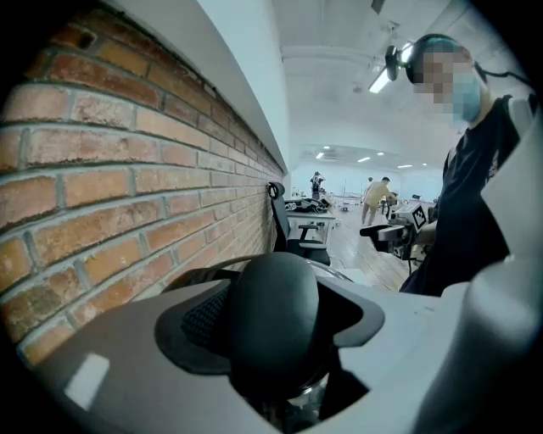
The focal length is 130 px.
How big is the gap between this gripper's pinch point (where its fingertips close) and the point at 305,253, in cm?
109.8

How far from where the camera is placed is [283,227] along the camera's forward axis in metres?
1.24

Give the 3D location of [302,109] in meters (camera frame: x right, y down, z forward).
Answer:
(0.646, -2.215, 2.167)

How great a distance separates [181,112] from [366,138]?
353.2 cm

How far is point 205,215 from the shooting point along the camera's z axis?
0.37 metres

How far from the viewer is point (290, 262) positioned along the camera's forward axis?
0.11 m

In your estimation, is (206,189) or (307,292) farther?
(206,189)

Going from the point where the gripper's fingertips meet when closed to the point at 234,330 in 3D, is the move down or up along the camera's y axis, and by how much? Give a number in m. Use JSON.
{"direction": "down", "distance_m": 0.024}

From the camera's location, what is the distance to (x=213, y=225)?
0.42 metres

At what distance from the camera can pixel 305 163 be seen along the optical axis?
513.0 centimetres

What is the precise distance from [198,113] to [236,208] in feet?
1.34

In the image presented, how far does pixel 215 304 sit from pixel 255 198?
0.84 metres

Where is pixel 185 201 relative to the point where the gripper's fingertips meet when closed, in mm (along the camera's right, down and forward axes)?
(-225, -91, 177)

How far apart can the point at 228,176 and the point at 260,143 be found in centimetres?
57.2

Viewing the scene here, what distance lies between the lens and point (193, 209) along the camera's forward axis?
320 millimetres

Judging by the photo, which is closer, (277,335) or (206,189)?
(277,335)

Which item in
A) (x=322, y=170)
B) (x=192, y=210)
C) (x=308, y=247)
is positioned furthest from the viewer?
(x=322, y=170)

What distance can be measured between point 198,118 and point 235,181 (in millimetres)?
308

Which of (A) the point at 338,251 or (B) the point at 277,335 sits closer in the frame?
(B) the point at 277,335

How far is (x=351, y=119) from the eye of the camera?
210.6cm

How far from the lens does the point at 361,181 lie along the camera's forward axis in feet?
14.57

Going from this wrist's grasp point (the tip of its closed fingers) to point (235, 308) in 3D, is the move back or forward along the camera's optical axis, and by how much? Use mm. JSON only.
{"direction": "back", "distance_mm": 29}

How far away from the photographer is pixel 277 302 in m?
0.08

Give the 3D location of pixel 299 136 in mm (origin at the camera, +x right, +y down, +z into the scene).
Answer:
(623, -1807, 2570)

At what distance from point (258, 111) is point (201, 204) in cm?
42.6

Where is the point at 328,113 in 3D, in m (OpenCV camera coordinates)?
(1.208, -2.175, 2.129)

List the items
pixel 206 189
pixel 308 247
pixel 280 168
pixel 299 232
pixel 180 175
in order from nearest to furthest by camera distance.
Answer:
pixel 180 175 → pixel 206 189 → pixel 308 247 → pixel 299 232 → pixel 280 168
